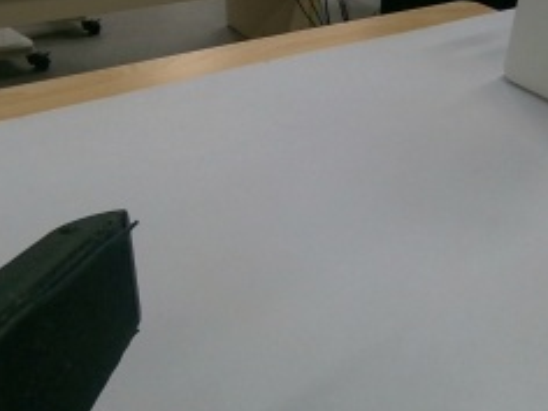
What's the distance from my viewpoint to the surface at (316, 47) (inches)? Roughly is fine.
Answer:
Around 21 in.
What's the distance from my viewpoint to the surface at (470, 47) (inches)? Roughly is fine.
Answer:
Around 19 in.
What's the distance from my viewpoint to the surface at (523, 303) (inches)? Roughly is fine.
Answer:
Around 9 in.
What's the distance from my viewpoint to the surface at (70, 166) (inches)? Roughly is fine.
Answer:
Around 13 in.
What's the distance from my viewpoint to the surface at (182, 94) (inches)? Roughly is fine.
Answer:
Around 16 in.
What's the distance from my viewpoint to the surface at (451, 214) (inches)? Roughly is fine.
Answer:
Around 11 in.
